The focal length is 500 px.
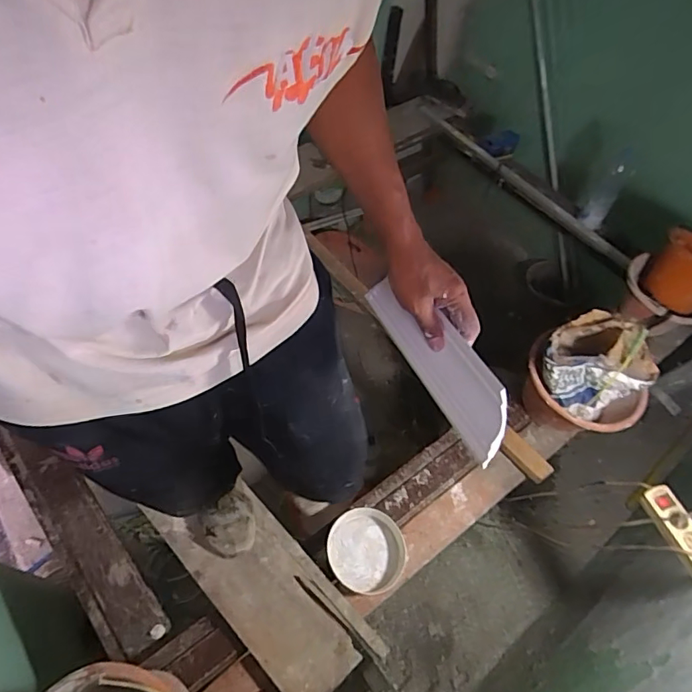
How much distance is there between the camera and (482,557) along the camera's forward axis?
6.490ft

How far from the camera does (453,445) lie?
4.483 ft

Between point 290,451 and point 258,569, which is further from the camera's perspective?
point 258,569

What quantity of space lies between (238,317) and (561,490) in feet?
6.63

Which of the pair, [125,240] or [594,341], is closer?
[125,240]

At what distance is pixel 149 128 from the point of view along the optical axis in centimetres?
22.1

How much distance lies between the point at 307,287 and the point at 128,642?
1030 millimetres

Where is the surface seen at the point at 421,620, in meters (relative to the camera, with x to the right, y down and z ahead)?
(0.280, 1.015, 1.851)

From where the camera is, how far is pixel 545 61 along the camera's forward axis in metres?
2.10

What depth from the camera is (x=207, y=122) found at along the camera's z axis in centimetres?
24.0

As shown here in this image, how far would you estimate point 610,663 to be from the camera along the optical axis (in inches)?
42.36

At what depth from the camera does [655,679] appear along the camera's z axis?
883 millimetres

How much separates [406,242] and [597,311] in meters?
0.89

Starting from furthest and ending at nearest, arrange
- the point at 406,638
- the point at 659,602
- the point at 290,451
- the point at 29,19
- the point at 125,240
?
the point at 406,638
the point at 659,602
the point at 290,451
the point at 125,240
the point at 29,19

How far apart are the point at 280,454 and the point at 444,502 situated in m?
0.82

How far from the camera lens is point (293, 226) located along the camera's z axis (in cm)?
54.8

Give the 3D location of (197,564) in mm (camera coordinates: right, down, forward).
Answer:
(-337, 496, 1139)

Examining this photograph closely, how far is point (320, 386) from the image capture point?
1.955ft

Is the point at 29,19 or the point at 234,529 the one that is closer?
the point at 29,19

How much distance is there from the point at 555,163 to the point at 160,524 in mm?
2148

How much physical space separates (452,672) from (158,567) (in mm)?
1097

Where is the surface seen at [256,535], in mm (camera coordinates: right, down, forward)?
(-209, 443, 1168)

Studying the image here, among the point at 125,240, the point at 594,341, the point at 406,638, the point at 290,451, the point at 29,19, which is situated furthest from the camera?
the point at 406,638
